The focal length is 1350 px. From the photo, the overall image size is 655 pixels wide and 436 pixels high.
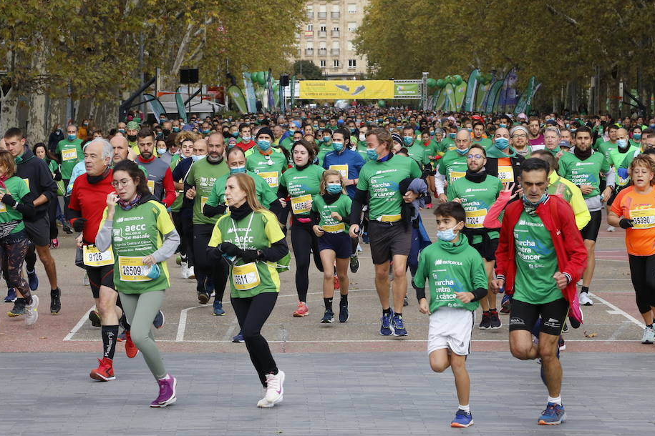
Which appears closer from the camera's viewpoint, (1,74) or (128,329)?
(128,329)

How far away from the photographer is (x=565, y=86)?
257 ft

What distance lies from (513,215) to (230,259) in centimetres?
195

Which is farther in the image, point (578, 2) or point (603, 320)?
point (578, 2)

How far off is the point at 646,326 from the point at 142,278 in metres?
4.85

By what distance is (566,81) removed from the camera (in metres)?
63.7

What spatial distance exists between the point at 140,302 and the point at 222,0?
97.5 feet

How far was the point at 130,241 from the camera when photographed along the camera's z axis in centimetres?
915

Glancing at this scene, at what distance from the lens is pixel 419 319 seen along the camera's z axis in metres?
13.3

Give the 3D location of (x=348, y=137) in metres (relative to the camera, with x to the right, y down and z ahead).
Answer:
(0.24, -0.93, 15.61)

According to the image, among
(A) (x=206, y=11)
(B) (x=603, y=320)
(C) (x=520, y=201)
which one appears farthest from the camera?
(A) (x=206, y=11)

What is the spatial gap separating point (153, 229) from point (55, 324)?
409cm

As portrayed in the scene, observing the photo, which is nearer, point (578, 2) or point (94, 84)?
point (94, 84)

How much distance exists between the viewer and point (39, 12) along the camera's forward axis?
965 inches

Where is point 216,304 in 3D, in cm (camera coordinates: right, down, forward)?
(-110, 86, 1342)

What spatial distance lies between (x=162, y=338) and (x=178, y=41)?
44.5 m

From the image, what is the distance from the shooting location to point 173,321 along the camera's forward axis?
13078mm

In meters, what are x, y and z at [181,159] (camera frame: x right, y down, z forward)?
(-1.78, -0.71, 16.42)

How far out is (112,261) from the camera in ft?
35.4

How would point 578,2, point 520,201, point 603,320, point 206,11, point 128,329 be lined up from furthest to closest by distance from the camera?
point 578,2 → point 206,11 → point 603,320 → point 128,329 → point 520,201

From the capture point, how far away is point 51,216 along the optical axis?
16.1 meters

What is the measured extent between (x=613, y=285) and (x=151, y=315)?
26.8 feet

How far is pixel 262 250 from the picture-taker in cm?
907
